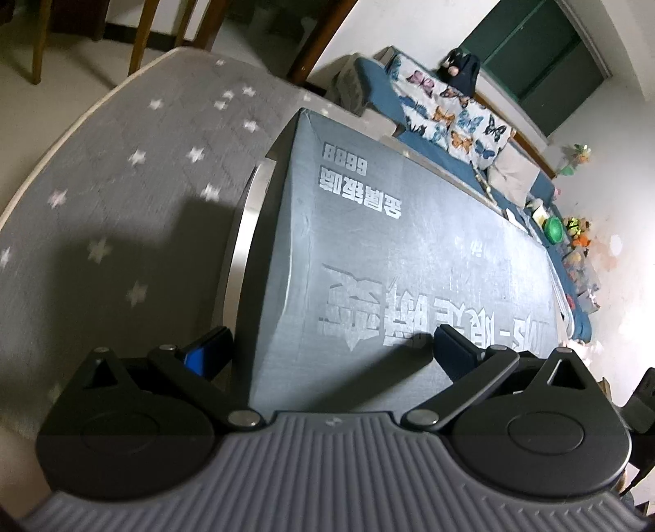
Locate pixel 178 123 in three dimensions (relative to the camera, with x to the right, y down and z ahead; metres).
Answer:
(-0.221, -0.193, 0.371)

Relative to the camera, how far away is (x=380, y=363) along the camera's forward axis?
0.122 metres

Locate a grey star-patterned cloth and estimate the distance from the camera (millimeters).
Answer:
(143, 184), 294 millimeters

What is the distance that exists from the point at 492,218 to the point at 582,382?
0.532 ft

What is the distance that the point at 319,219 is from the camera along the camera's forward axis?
124 millimetres

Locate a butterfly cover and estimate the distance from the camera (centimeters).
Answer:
(450, 115), 189.8 centimeters

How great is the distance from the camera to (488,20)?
199.8 centimetres

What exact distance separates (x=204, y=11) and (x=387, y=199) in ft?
7.474

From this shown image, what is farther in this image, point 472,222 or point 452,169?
point 452,169

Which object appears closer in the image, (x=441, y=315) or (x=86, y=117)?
(x=441, y=315)

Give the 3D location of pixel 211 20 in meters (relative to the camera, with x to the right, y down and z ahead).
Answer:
(-0.832, -1.631, 1.510)

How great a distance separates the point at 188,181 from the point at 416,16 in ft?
6.880

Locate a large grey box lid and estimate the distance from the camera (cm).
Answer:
(409, 246), 14.9 cm

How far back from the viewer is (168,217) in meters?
0.293

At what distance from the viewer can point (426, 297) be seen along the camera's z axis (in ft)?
0.479

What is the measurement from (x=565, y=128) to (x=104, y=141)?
441.0 centimetres

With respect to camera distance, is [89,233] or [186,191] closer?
[89,233]

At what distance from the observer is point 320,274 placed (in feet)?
0.388

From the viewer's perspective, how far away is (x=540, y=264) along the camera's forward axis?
229mm

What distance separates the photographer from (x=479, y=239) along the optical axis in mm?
184
